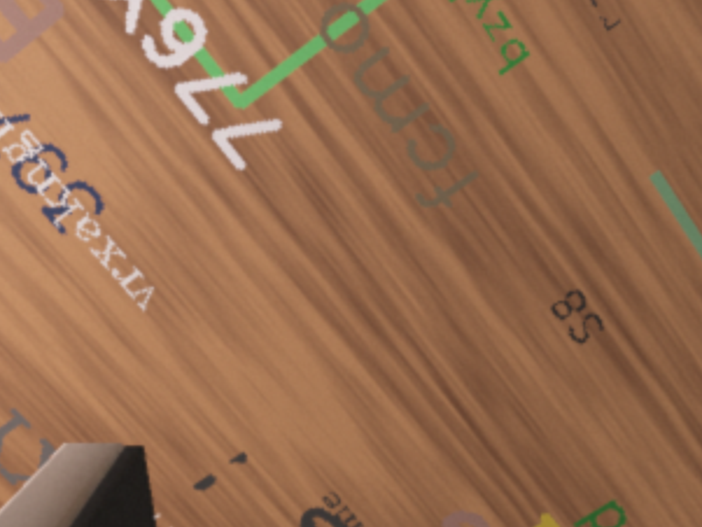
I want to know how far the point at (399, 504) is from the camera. 328 mm
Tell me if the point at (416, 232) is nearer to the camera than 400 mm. Yes
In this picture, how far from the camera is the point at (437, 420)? 317 mm
